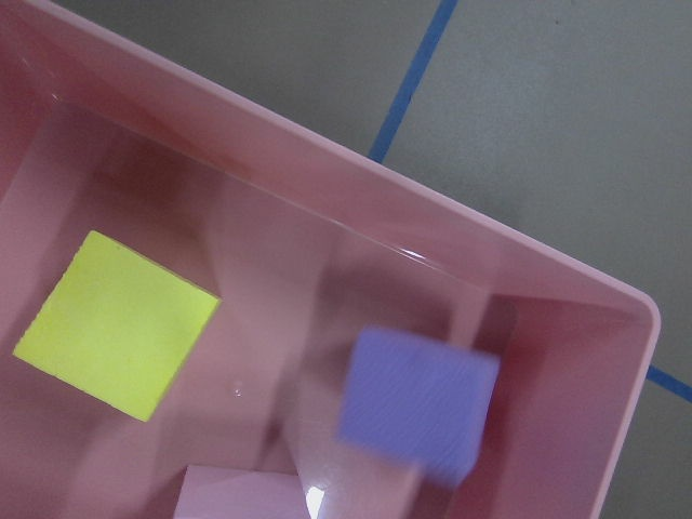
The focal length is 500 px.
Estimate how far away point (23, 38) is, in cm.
21.2
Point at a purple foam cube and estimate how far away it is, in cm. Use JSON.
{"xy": [416, 399], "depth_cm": 25.0}
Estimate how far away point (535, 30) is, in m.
0.339
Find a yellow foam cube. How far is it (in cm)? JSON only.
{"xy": [116, 330], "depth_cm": 21.8}
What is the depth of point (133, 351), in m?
0.219
